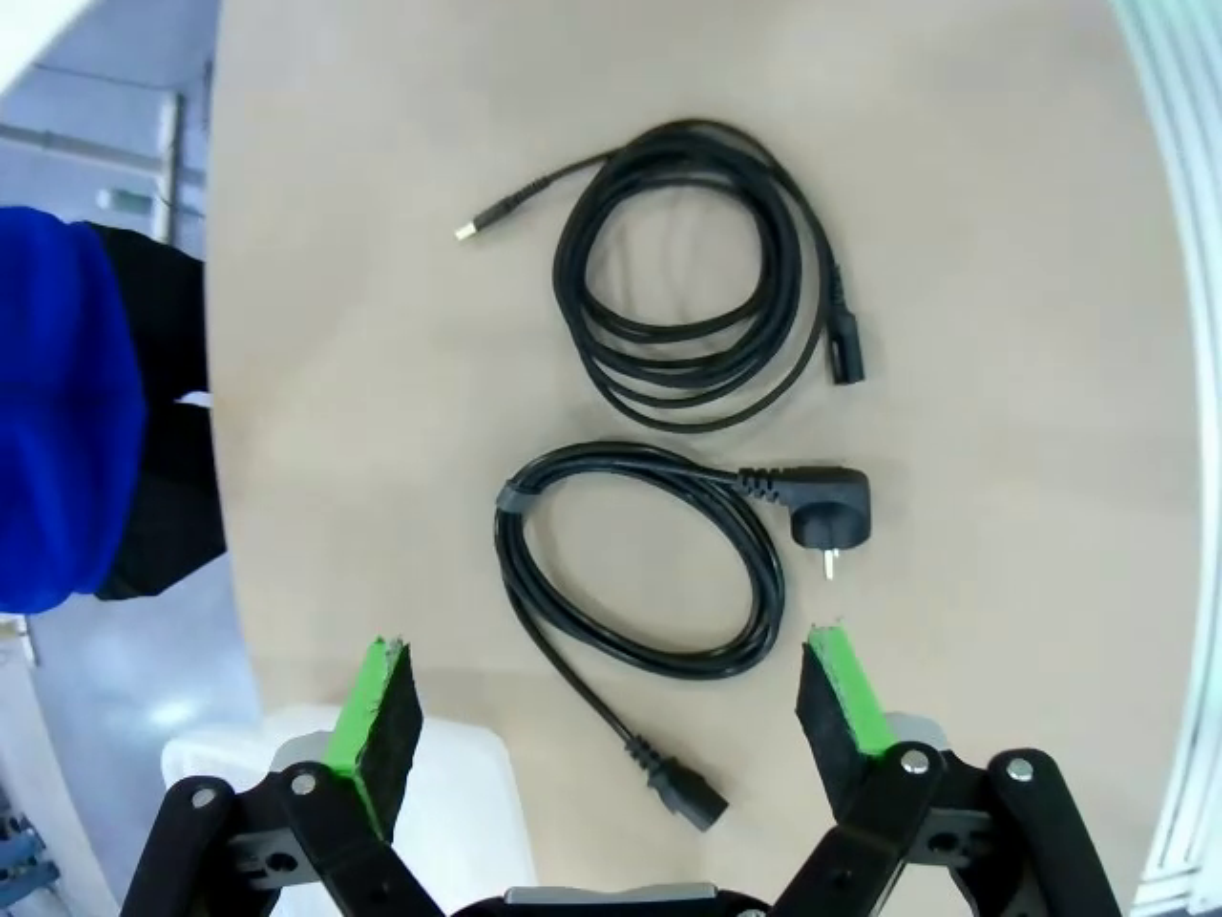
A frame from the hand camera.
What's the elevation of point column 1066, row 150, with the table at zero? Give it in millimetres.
0 millimeters.
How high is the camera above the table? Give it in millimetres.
330 millimeters.
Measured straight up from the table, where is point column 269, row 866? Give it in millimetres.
269 millimeters.
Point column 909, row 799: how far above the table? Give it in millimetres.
242 millimeters.
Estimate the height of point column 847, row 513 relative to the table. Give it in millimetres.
30 millimeters.
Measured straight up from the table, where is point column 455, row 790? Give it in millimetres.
66 millimeters.
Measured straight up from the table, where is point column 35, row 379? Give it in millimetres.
52 millimeters.
